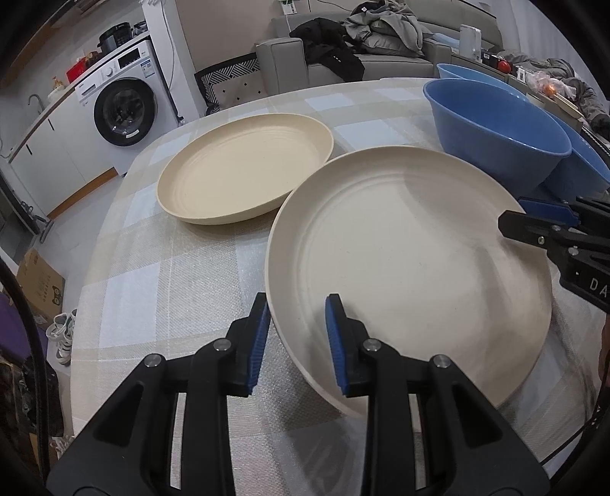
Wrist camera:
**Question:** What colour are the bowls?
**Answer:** Blue

**Question:** Can you tell how far the wide cream plate at (412, 260) is from the camera? Answer in millimetres.
**Answer:** about 172 mm

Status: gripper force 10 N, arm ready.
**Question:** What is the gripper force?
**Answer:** 10 N

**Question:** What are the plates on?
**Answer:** The cloth-covered table

**Question:** Depth reading at the spot at pixel (209, 272)? Answer in millimetres.
**Answer:** about 214 mm

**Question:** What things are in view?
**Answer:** Two plates, some bowls, a table with a cloth, robot grippers, a washing machine, and a sofa with clothes on it.

**Question:** What's the range from the camera to the spot at pixel (262, 134)? Answer in millimetres.
**Answer:** about 369 mm

